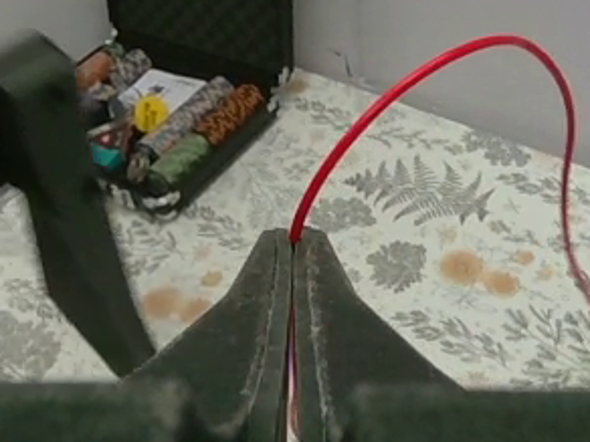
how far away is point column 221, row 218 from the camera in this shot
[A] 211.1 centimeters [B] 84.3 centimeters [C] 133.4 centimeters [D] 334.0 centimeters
B
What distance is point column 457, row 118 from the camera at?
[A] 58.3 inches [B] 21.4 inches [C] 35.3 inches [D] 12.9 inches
C
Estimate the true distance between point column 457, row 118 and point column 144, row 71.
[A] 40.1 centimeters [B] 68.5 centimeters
A
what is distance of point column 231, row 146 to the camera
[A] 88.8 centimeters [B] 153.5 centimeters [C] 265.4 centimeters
A
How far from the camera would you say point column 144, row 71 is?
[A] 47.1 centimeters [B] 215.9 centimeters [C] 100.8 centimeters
C
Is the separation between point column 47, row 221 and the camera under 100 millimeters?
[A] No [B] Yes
A
